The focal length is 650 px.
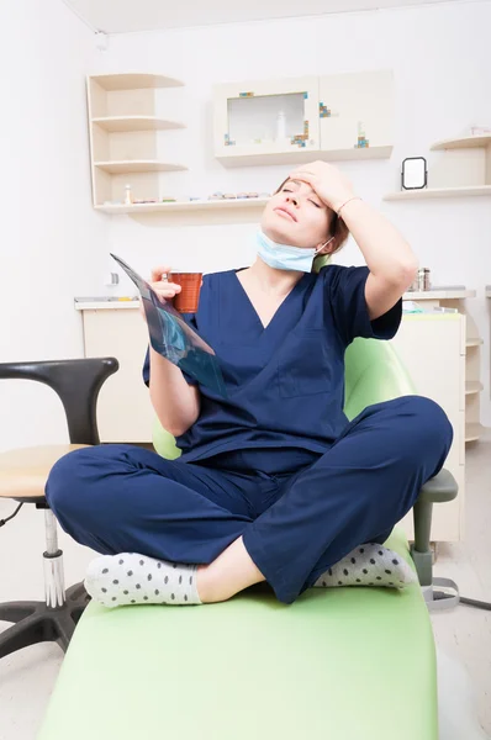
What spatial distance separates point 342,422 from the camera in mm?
1257

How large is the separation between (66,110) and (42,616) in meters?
2.64

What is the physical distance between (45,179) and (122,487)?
247 centimetres

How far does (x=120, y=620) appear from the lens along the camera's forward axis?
96 centimetres

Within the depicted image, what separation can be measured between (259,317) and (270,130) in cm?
255

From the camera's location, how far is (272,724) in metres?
0.76

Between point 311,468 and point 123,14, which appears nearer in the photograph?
point 311,468

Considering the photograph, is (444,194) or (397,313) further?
(444,194)

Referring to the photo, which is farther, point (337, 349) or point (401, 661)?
point (337, 349)

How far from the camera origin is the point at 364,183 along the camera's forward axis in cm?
370

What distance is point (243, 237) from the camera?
382 centimetres

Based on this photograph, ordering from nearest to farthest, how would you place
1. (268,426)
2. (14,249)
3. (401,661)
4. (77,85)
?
(401,661), (268,426), (14,249), (77,85)

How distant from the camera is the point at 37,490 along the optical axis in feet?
4.50

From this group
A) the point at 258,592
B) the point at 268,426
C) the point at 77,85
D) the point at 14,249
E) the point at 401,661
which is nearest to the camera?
the point at 401,661

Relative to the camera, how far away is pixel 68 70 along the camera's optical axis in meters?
3.37

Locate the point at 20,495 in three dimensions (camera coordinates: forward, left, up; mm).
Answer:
(1368, 471, -262)

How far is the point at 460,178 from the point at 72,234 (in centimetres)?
212

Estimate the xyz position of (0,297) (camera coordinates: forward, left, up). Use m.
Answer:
(2.68, 1.00, 0.30)

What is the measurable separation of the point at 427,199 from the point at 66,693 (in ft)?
11.1

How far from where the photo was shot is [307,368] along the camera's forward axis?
1251mm

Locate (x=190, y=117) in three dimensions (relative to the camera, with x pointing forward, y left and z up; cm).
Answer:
(380, 32, 147)

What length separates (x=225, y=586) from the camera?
38.1 inches

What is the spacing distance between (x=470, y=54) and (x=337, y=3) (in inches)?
30.6
